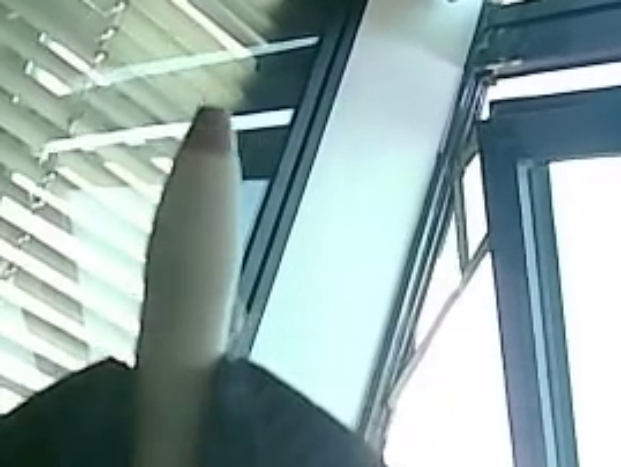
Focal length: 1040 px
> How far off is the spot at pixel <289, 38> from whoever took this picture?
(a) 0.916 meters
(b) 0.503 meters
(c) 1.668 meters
(a) 0.916 meters
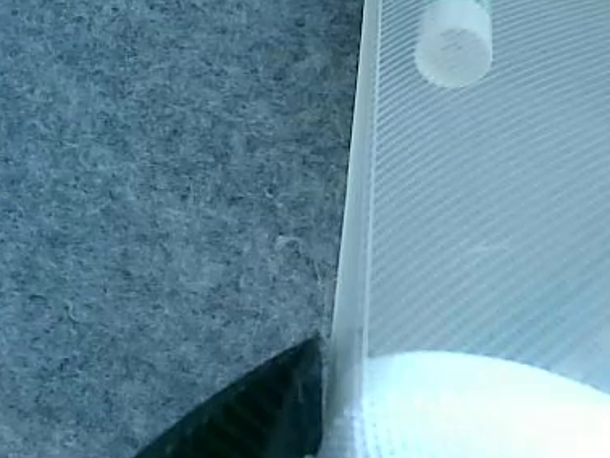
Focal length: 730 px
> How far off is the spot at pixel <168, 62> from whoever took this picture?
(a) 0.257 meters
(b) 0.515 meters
(a) 0.257 meters
